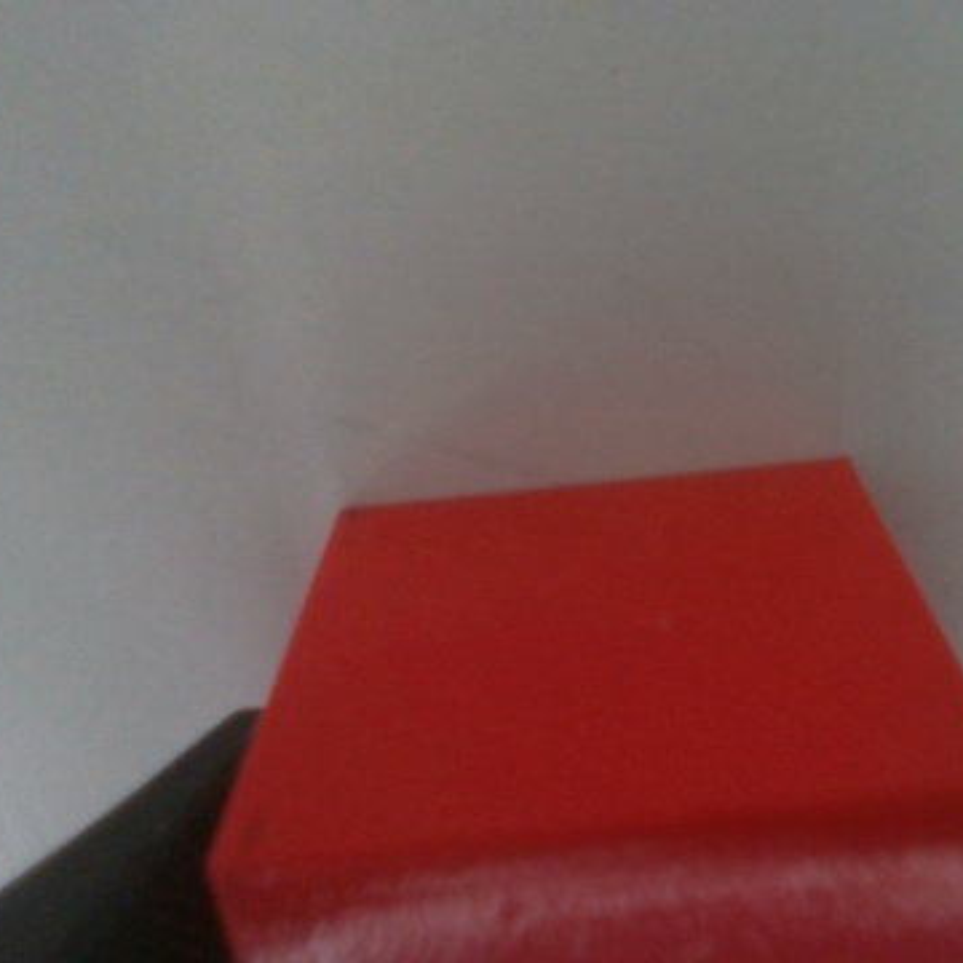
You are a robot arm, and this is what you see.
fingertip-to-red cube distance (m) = 0.034
